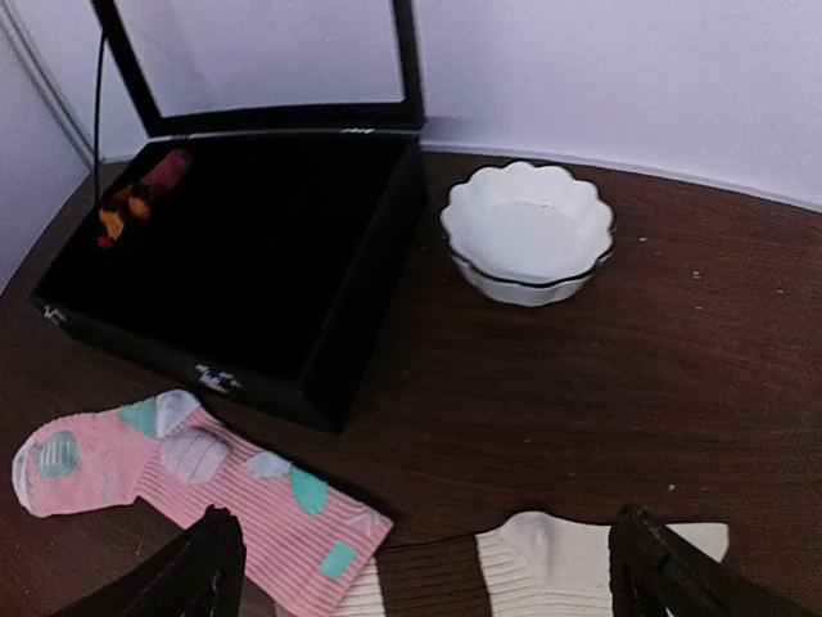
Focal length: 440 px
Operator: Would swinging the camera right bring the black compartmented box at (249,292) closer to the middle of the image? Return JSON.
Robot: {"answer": "no"}
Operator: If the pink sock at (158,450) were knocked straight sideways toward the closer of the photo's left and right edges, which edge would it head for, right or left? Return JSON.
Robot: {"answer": "left"}
